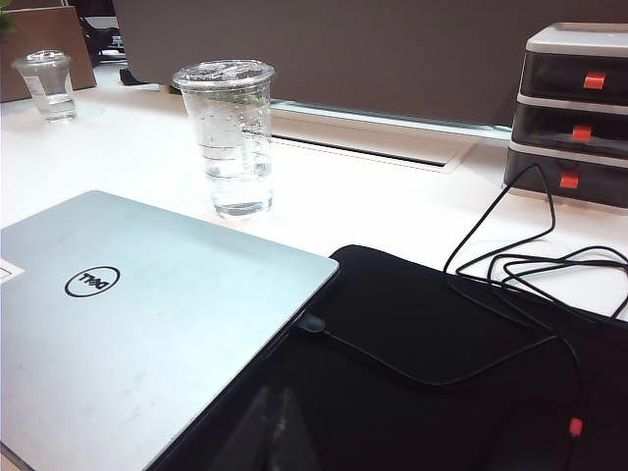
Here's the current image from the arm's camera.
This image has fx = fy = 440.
The surface at [248, 189] has a depth from the camera of 454 mm.
The camera is separated from the surface at [294, 320] by 309 mm.
From the look of it, the surface at [22, 154] is 681 mm from the camera.
